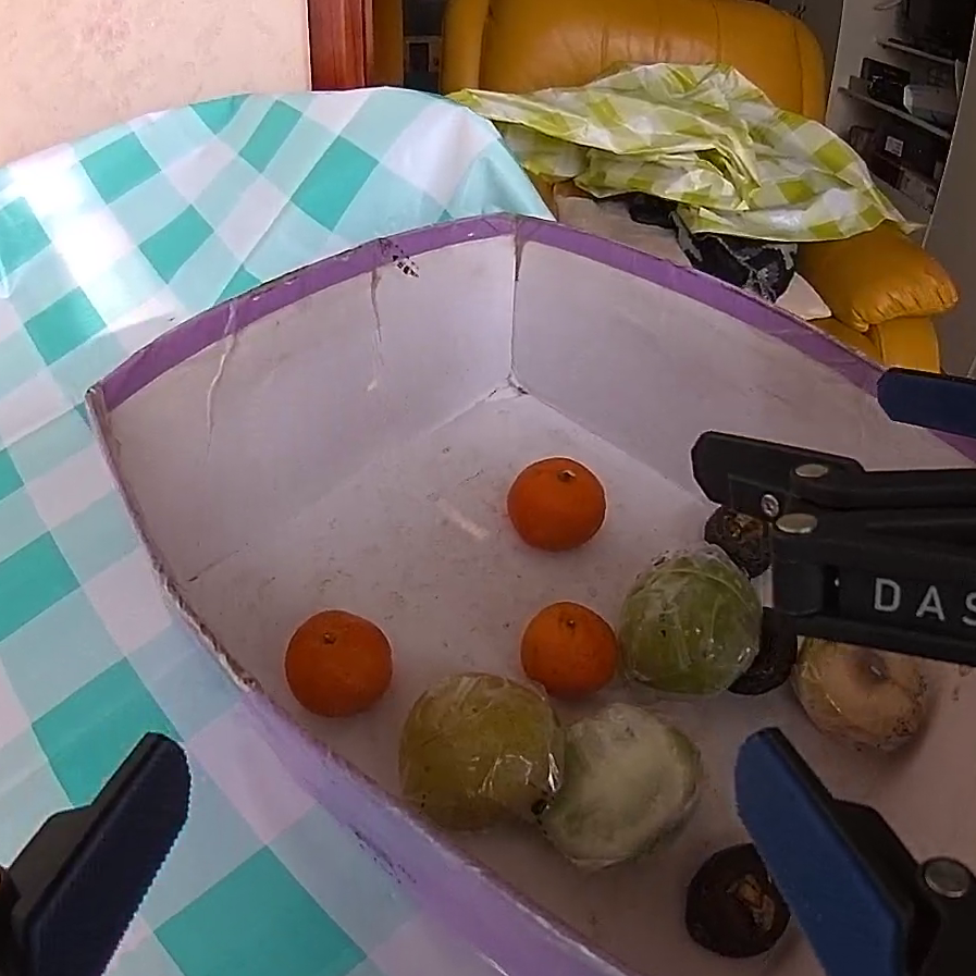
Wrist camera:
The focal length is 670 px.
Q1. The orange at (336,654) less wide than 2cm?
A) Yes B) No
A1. B

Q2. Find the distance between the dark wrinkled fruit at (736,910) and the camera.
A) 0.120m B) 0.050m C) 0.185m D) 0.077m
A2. C

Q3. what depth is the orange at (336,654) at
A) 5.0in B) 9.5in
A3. B

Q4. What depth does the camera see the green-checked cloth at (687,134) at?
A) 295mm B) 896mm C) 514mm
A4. B

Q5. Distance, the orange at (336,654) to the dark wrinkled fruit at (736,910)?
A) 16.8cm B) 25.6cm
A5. A

